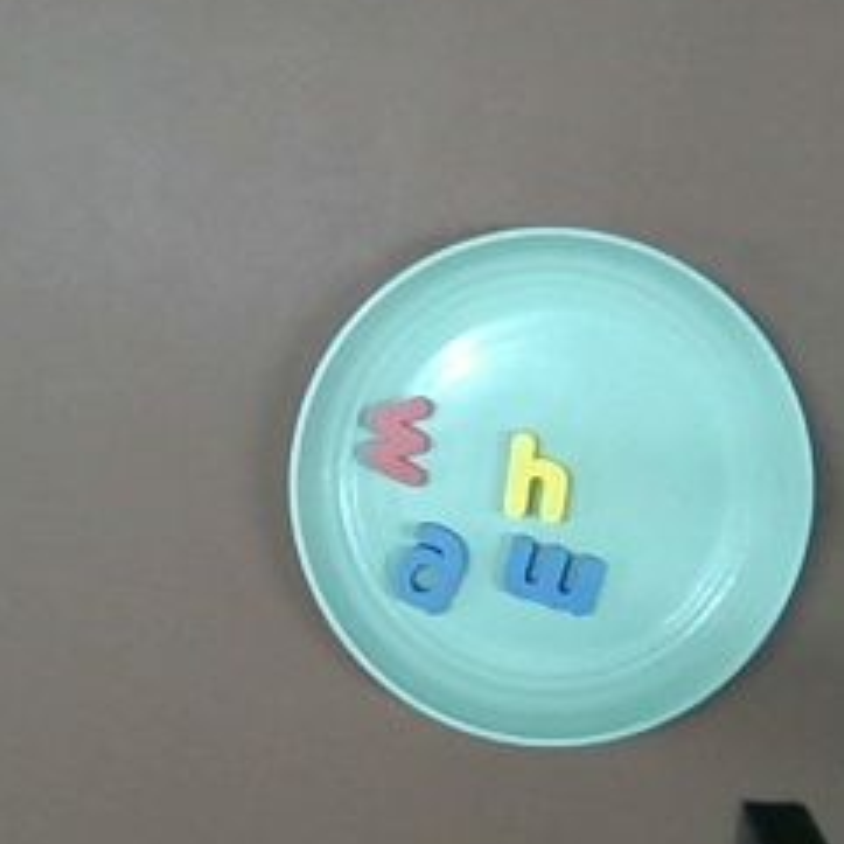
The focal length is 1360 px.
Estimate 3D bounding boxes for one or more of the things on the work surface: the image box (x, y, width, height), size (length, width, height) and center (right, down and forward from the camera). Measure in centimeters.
- light green plate: [291, 228, 521, 518]; [19.6, 19.5, 2.1]; [5.0, 2.5, 53.6] cm

